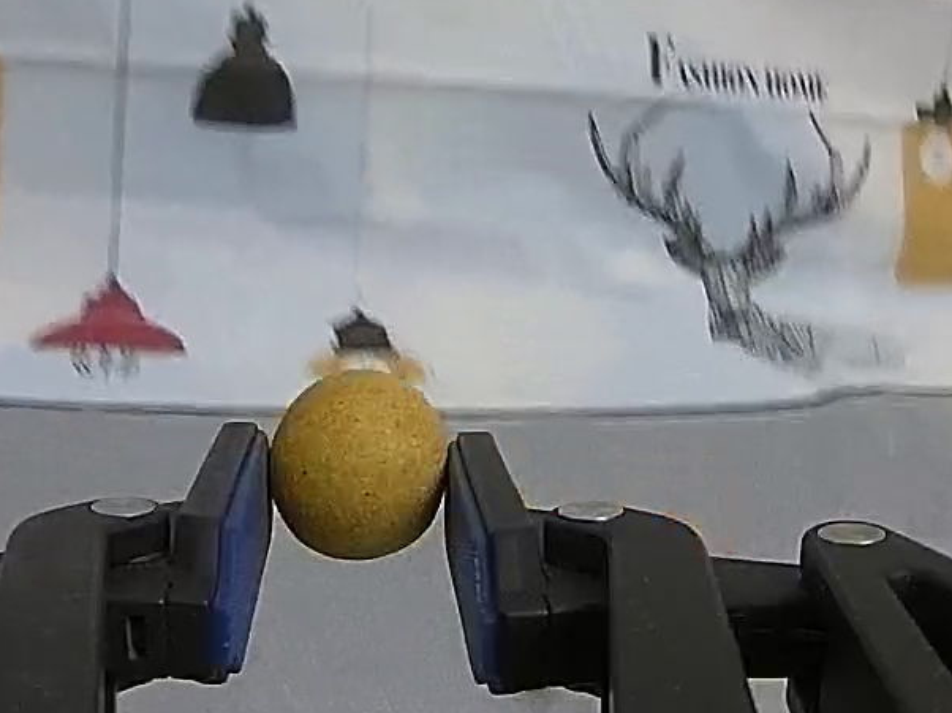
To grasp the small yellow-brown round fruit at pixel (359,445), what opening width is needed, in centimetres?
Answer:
2.0 centimetres
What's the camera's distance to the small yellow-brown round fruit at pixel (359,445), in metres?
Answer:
0.133 metres
